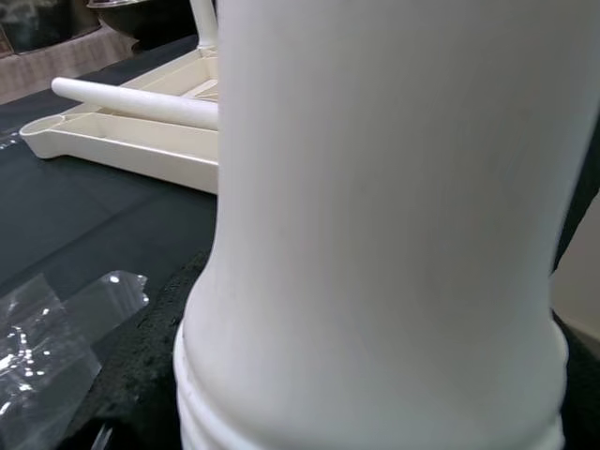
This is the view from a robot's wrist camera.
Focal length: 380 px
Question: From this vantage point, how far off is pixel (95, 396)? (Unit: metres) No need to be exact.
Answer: That's 0.06 metres.

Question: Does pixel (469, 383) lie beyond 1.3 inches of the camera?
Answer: Yes

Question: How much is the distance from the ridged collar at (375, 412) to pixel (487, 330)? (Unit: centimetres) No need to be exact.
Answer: Looks like 3 centimetres.

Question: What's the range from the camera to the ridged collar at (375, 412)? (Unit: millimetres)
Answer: I'd say 59 millimetres.

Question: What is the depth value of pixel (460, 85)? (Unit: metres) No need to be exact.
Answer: Depth: 0.07 metres.

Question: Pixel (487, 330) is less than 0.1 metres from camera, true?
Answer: Yes

